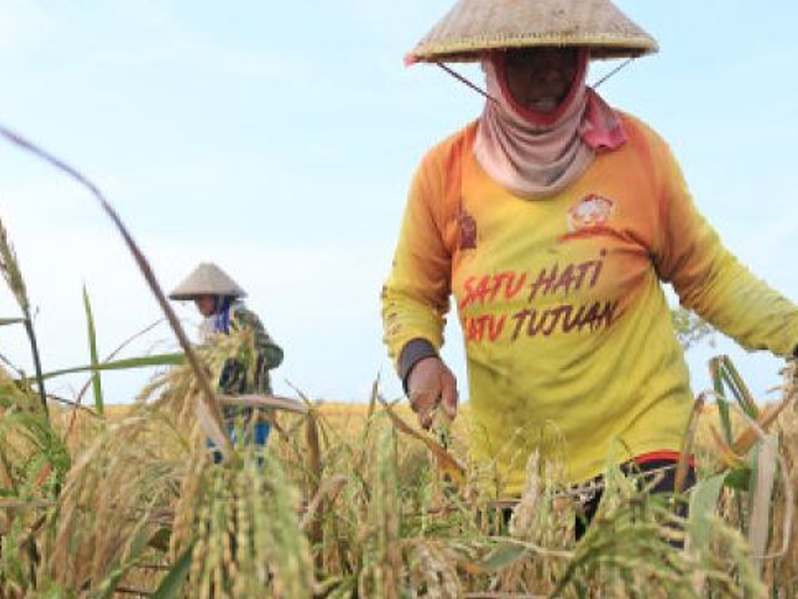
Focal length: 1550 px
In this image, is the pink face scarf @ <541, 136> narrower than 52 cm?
Yes.
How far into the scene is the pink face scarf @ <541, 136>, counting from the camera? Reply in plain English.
Estimated at 218 cm.
